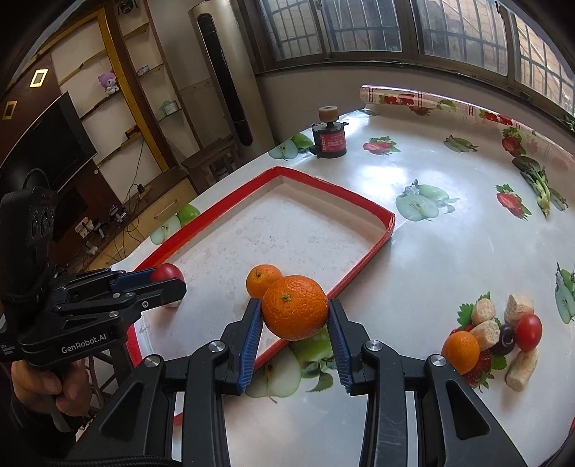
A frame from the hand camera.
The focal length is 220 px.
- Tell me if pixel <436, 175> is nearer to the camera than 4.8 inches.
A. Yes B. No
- B
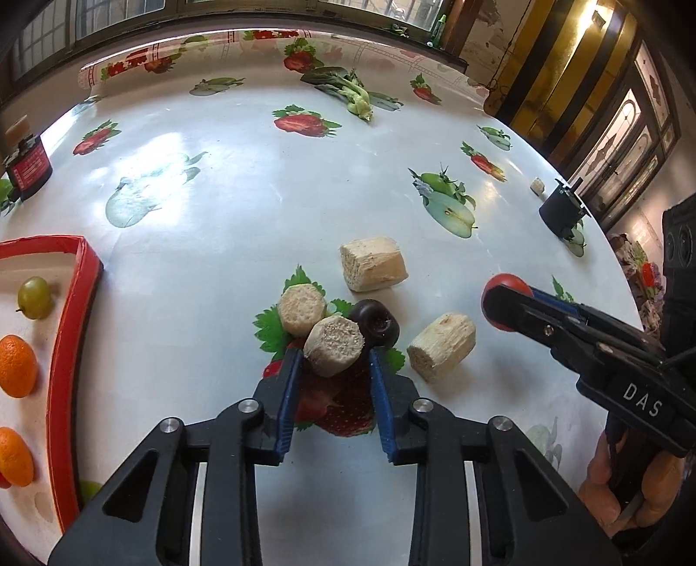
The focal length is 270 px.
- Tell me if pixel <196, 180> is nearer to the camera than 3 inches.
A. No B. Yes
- A
